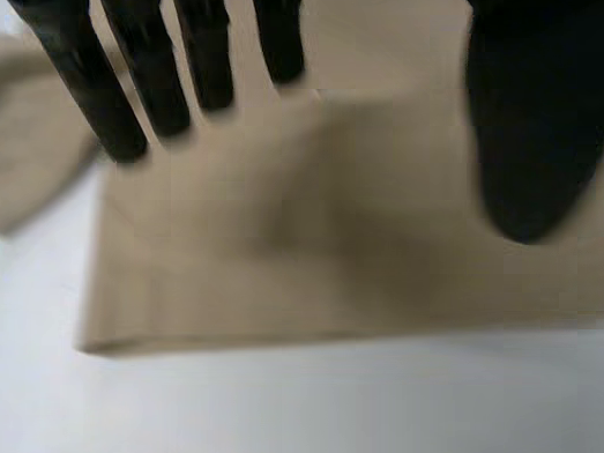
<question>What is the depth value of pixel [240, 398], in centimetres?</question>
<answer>Roughly 22.2 cm</answer>
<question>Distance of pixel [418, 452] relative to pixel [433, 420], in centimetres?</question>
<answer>Roughly 1.4 cm</answer>
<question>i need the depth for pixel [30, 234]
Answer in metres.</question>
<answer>Roughly 0.362 m</answer>
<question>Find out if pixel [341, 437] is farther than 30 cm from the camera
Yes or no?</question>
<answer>No</answer>
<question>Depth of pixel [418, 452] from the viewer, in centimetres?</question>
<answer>Roughly 18.0 cm</answer>
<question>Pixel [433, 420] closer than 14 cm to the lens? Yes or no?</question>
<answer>No</answer>
